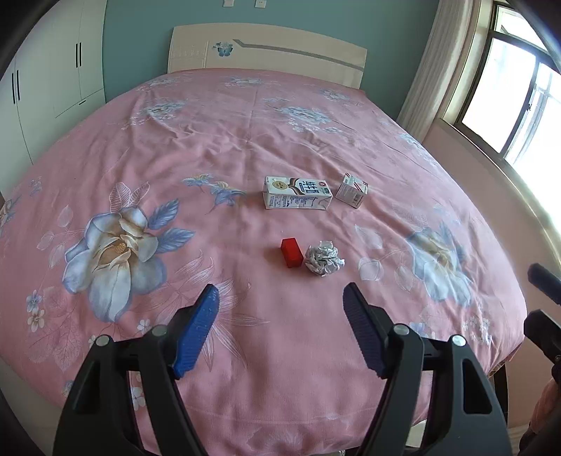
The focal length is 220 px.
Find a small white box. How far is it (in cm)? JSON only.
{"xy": [353, 190], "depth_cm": 40.7}
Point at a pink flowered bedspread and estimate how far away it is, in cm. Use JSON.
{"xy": [144, 206], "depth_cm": 32.4}
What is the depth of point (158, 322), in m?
0.209
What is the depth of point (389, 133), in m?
0.870
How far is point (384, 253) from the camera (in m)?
0.349
